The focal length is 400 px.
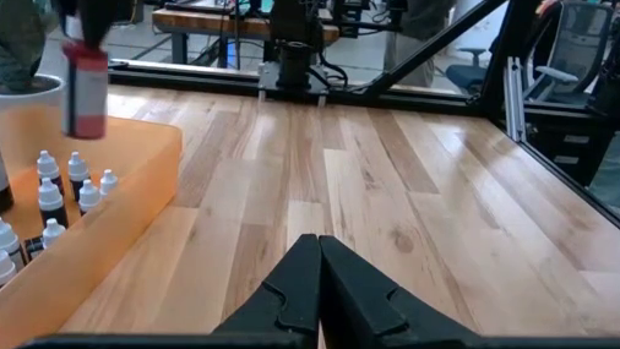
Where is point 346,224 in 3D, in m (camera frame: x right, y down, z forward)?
(0.035, 0.049, 0.387)

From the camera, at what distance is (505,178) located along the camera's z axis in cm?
53.2

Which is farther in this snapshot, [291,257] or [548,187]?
[548,187]

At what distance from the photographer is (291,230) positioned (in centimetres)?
36.9

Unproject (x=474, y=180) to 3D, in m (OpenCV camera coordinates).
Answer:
(0.208, 0.008, 0.513)

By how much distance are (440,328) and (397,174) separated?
1.488ft

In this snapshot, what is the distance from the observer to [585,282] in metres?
0.35

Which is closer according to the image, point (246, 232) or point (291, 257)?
point (291, 257)

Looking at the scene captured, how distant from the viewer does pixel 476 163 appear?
0.56 meters

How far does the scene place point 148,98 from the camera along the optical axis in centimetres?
66.2

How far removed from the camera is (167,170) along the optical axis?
364 mm

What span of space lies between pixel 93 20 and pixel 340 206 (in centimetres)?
27.5

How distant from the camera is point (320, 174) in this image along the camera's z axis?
1.564ft

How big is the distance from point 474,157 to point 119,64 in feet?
2.19

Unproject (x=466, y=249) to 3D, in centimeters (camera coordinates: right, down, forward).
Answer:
(14.5, 7.0, 37.6)

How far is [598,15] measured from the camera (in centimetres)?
256.3

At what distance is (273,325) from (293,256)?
0.100 ft

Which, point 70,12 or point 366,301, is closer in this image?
point 366,301

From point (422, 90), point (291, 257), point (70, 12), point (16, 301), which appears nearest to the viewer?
point (291, 257)

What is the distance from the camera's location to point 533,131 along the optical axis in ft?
2.51

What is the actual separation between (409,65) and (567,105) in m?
0.34

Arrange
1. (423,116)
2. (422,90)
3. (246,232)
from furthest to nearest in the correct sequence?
1. (422,90)
2. (423,116)
3. (246,232)

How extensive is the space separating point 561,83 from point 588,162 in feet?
7.20
